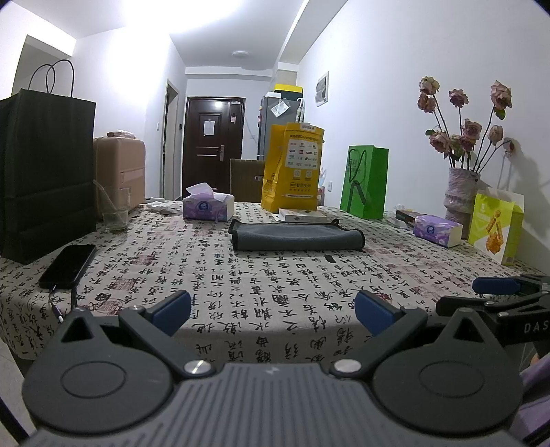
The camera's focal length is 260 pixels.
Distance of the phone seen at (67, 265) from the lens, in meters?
0.328m

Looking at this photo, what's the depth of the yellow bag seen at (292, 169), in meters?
0.832m

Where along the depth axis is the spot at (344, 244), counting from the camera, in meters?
0.552m

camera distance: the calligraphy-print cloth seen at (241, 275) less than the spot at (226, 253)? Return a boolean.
true

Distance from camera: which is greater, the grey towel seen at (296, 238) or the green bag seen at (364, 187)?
the green bag

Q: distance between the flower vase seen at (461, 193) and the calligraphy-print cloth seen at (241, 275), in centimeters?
77.4cm

